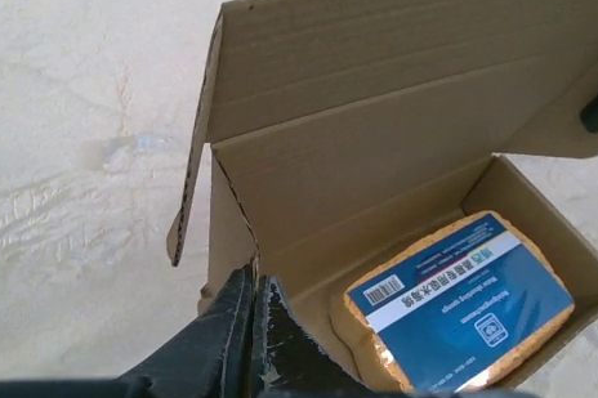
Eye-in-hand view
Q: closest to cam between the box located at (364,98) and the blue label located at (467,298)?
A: The nearer one is the box.
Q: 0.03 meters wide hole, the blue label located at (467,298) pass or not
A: No.
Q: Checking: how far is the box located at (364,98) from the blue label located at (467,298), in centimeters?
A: roughly 13 centimeters
